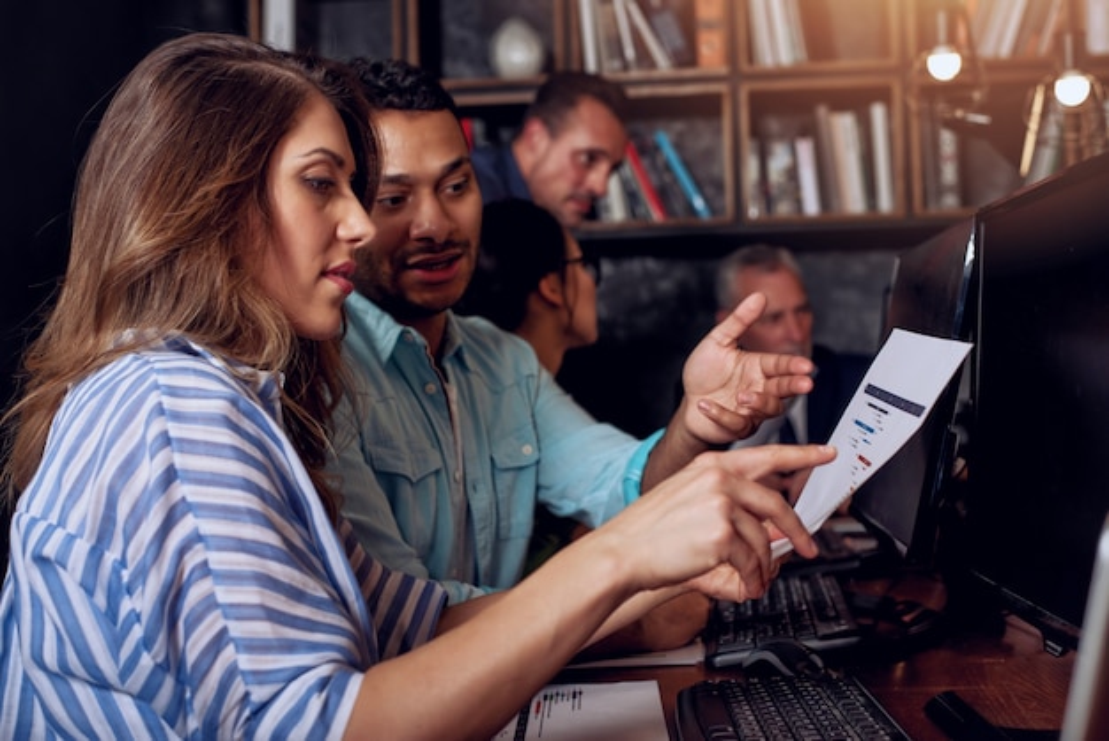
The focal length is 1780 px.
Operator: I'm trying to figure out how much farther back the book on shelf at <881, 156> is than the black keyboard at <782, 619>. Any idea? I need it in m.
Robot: ~1.57 m.
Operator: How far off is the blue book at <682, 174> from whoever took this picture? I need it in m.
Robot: ~3.86 m.
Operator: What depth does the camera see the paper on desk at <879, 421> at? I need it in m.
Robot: ~1.85 m.
